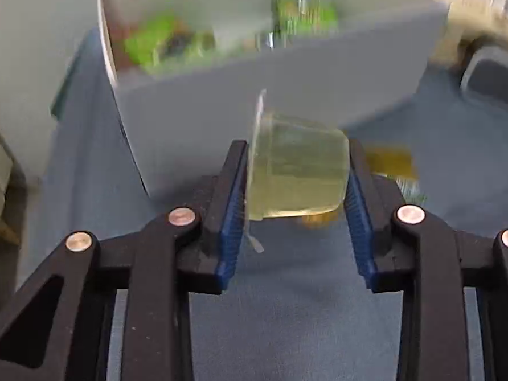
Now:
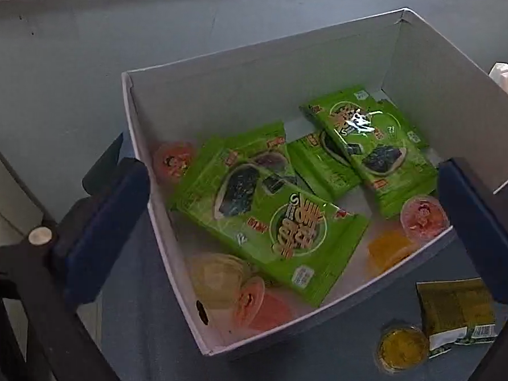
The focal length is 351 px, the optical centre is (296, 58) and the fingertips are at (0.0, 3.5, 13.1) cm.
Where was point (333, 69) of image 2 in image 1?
out of view
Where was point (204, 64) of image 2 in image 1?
out of view
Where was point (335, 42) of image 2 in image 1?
out of view
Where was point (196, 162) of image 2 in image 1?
[146, 30]
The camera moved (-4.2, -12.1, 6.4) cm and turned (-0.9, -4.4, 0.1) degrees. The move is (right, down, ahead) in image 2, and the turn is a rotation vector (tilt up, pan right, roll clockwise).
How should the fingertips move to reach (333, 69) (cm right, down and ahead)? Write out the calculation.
Match in image 1: out of view, so can't triangulate
Depth by eye ≈ 35.3 cm
Right of the camera = (x - centre x) × depth / focal length = (333 - 296) × 35.3 / 351 = 3.7 cm
Down from the camera = (y - centre y) × depth / focal length = (69 - 58) × 35.3 / 351 = 1.1 cm
Offset = (right, down, depth) - fingertips = (3.7, 1.1, 35.3) - (0.0, 3.5, 13.1) = (3.7, -2.4, 22.2) cm
Would the fingertips close on that exact spot? no
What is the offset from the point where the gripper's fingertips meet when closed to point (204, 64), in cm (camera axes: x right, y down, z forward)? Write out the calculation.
Match in image 1: out of view, so can't triangulate
Depth by eye ≈ 27.6 cm
Right of the camera ≈ -7.4 cm
Down from the camera ≈ 0.5 cm
Offset = (right, down, depth) - fingertips = (-7.4, 0.5, 27.6) - (0.0, 3.5, 13.1) = (-7.4, -3.0, 14.5) cm
Would the fingertips close on that exact spot? no
